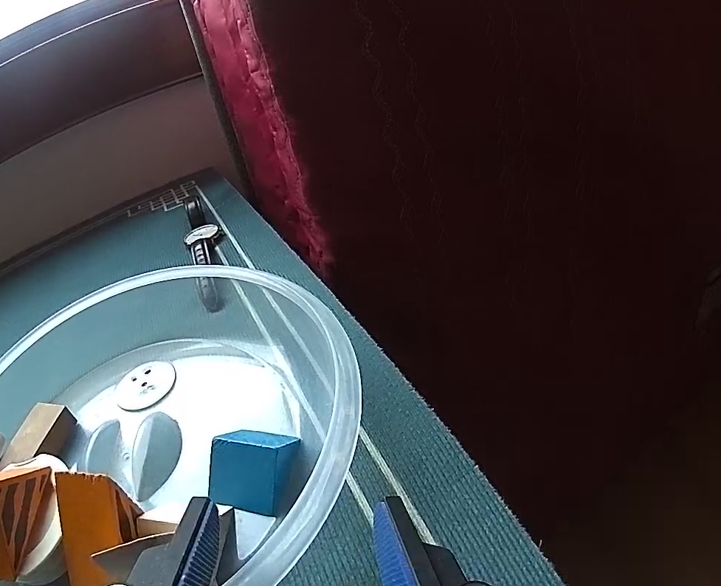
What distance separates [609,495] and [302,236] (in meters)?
0.758

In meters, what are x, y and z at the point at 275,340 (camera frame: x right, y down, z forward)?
(-0.046, 0.026, 0.243)

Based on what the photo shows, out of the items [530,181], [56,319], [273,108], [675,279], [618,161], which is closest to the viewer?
[56,319]

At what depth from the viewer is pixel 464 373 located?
44.7cm

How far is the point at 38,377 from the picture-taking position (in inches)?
8.80

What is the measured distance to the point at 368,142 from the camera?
1.028 feet

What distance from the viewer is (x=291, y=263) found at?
313mm

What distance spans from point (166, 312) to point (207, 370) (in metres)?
0.061

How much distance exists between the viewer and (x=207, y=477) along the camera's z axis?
0.569 ft

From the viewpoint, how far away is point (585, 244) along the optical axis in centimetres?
44.4

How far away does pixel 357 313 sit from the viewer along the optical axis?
0.371 meters

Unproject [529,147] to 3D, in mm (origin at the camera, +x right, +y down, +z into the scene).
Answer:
(145, -130, 360)

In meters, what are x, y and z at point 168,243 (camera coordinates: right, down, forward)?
(-0.167, -0.049, 0.377)

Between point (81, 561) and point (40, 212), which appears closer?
point (81, 561)

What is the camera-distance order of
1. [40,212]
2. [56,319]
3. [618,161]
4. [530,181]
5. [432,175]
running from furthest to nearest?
1. [40,212]
2. [618,161]
3. [530,181]
4. [432,175]
5. [56,319]

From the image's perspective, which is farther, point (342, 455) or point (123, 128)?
point (123, 128)

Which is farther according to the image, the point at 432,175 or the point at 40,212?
the point at 40,212

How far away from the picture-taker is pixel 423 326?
0.398 metres

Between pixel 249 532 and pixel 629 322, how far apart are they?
58.5cm

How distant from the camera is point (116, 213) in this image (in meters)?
0.472

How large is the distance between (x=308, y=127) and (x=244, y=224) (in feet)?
0.379

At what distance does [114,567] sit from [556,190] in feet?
1.409

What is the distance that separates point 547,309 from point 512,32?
0.280 meters
